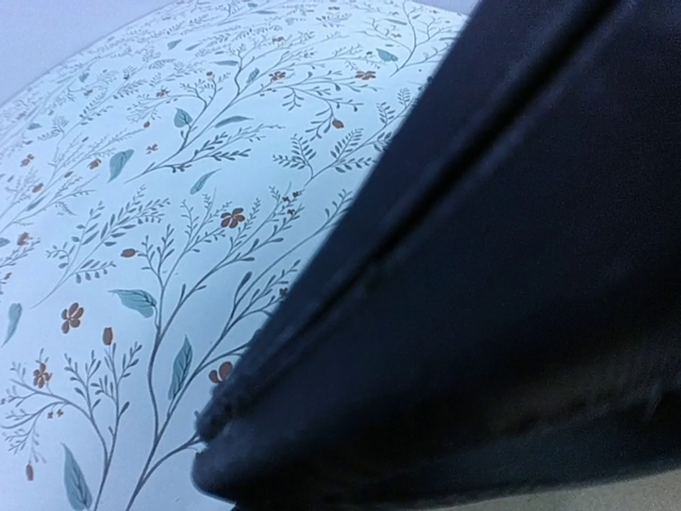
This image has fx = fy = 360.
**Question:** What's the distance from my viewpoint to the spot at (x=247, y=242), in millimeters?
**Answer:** 181 mm

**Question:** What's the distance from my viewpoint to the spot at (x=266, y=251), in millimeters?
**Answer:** 177 mm

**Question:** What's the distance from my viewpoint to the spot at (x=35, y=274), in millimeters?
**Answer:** 169 mm

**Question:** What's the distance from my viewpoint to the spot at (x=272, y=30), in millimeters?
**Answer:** 357 mm

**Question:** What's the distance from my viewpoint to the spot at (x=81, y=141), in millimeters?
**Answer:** 245 mm

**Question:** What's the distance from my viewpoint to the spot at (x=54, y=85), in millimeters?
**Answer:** 329 mm

